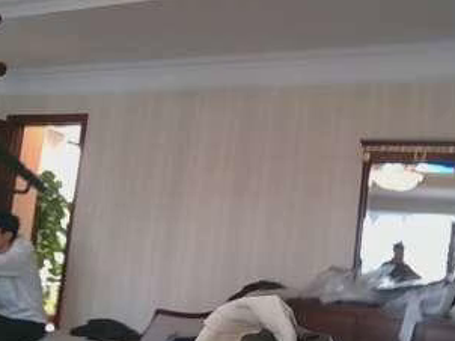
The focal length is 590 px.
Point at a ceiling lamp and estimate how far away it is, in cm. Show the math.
Pixel: (395, 177)
Opposite edges: (371, 177), (422, 177)
Size in the image = 422 - 371 = 51 px
Physical size ≈ 31.0 cm
Depth = focal length × physical size / size in the image = 590 × 31.0 / 51 = 358.6 cm
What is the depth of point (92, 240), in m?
4.72
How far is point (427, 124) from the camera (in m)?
3.65
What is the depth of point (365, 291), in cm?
327.0
